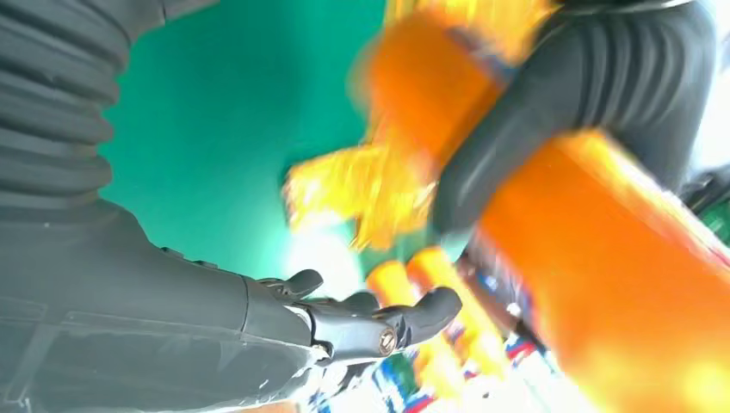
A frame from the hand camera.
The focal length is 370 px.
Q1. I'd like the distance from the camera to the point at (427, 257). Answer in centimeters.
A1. 74.0 centimeters

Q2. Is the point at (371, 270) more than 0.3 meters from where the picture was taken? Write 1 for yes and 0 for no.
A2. 1

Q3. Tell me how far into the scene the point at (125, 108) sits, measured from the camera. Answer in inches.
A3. 12.0 inches

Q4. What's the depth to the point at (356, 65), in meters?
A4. 0.377 meters

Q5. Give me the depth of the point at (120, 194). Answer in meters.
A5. 0.361 meters

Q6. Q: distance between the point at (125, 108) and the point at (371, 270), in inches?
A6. 20.2 inches

